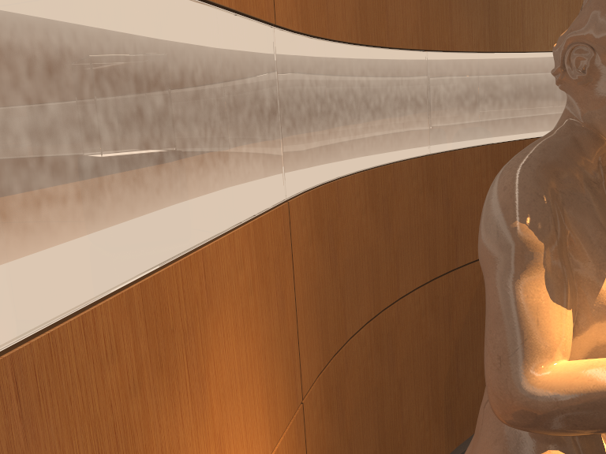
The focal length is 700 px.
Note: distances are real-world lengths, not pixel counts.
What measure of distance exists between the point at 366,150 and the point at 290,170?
0.68 m

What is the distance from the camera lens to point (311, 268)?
1.87 metres

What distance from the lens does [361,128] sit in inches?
91.1

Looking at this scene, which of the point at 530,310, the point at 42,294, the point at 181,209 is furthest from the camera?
the point at 181,209

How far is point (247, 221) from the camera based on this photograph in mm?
1397

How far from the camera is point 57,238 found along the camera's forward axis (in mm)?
766

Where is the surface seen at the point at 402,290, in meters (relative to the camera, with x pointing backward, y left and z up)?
(-2.67, -0.38, -0.24)

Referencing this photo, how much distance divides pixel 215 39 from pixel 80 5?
448mm

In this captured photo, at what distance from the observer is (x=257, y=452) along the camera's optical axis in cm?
140

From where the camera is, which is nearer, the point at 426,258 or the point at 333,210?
the point at 333,210

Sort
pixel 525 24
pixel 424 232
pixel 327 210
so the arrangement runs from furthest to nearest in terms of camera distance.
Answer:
pixel 525 24 → pixel 424 232 → pixel 327 210

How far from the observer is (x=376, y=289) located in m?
2.45

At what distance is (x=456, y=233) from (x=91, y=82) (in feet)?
7.84

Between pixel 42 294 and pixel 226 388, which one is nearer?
pixel 42 294

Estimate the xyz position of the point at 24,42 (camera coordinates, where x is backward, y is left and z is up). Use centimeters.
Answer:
(-72, 29, 19)

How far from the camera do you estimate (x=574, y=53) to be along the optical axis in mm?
970

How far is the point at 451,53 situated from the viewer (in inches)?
115

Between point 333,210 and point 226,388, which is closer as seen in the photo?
point 226,388

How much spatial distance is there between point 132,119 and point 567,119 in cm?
62

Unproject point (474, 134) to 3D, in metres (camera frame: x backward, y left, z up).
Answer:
(-3.11, -0.76, 0.41)

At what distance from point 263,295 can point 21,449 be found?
0.82 meters

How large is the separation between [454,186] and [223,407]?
2.01 meters

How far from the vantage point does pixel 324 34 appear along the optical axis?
2002 millimetres
